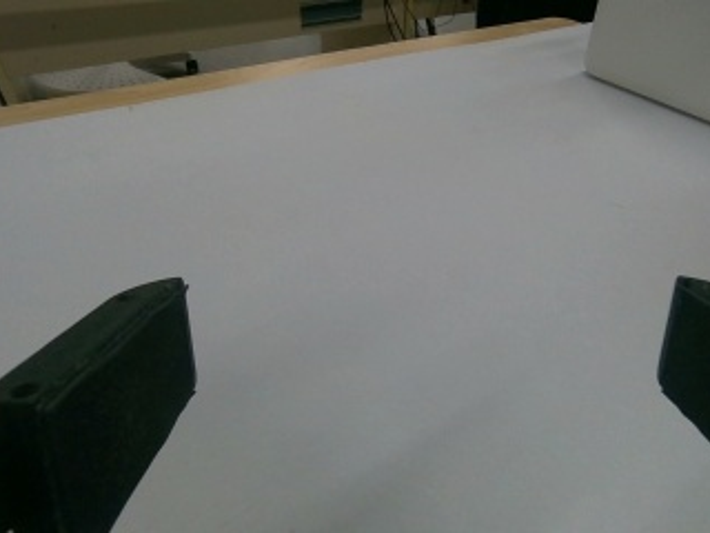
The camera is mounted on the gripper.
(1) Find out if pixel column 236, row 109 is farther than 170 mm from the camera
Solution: yep
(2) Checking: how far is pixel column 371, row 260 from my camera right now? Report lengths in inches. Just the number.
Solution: 9.3
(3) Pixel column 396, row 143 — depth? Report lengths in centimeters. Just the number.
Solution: 33.2
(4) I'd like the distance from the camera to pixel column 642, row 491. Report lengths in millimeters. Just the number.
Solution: 151
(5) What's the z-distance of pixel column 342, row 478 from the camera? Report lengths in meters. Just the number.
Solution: 0.155
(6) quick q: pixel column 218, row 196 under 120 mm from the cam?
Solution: nope
